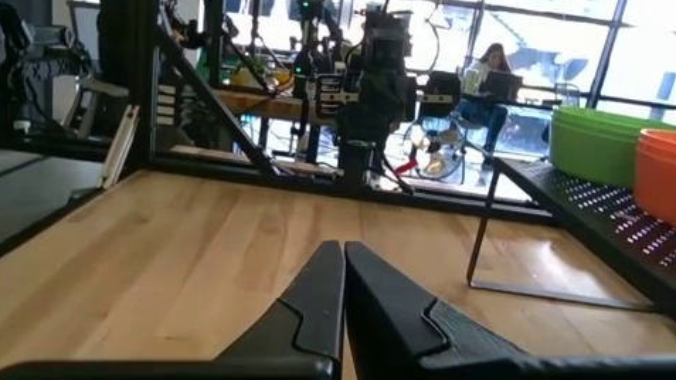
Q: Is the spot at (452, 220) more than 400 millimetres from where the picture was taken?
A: yep
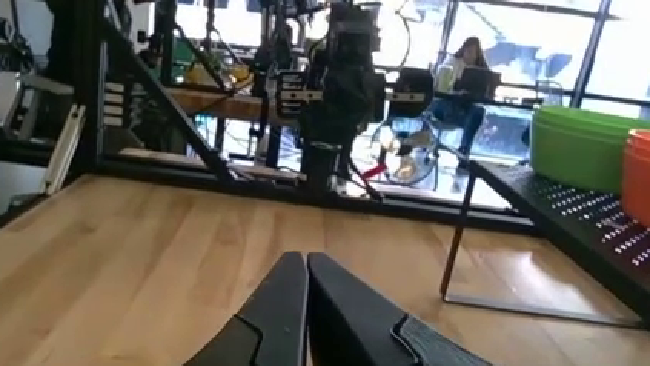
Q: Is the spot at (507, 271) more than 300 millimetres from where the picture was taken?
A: yep
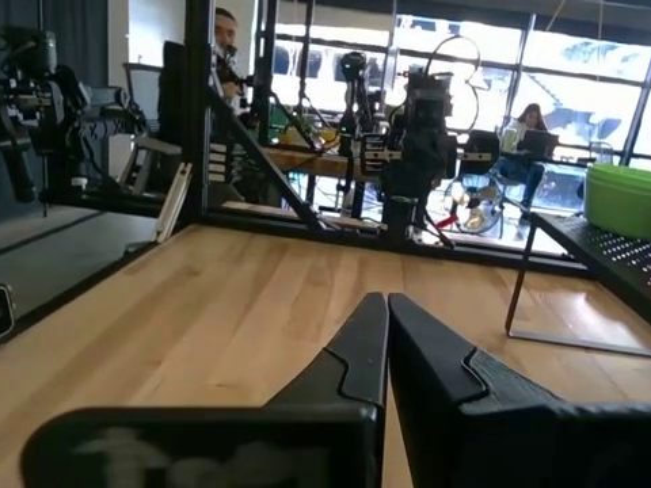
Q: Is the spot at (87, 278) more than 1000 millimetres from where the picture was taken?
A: nope
